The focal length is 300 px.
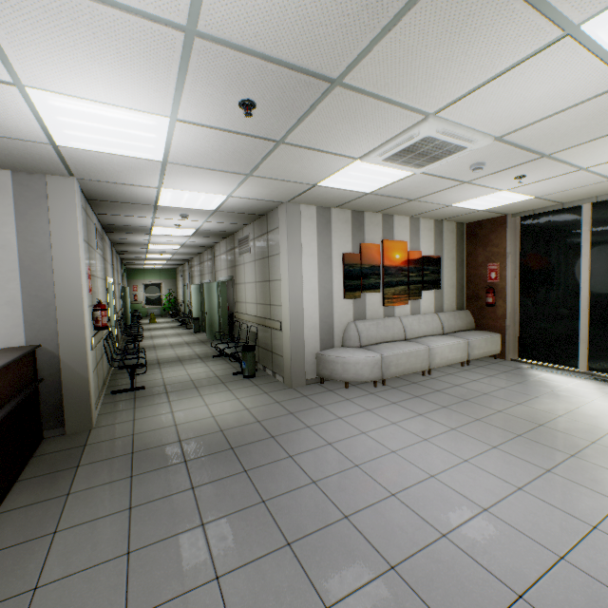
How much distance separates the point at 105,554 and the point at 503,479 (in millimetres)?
3285

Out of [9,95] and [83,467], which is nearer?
[9,95]

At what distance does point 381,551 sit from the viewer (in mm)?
2078

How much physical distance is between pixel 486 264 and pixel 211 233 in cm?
691

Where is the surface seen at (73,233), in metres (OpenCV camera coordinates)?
(-2.95, -0.91, 3.89)

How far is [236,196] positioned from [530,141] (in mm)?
3843

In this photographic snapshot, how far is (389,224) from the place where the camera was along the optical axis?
255 inches

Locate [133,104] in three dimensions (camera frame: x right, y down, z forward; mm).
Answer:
(-1338, -1569, 2385)

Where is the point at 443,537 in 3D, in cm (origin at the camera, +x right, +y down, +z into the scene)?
(100, 167, 218)

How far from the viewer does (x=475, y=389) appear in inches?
201

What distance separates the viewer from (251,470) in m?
3.04

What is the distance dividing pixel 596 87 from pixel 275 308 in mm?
4947

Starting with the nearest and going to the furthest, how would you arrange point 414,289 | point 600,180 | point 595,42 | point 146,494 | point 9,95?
1. point 595,42
2. point 9,95
3. point 146,494
4. point 600,180
5. point 414,289

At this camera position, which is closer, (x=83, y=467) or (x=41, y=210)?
(x=83, y=467)

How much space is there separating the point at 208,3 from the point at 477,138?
2.68 metres

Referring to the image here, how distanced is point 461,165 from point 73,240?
504 cm

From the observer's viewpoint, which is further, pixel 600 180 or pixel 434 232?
pixel 434 232

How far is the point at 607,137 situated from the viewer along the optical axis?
3.19m

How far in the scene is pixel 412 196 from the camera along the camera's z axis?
16.8 ft

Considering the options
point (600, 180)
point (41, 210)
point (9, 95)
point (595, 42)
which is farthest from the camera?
point (600, 180)

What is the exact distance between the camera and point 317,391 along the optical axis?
5250 millimetres

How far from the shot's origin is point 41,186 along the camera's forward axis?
3750 mm

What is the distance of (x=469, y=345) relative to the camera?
6.50 metres
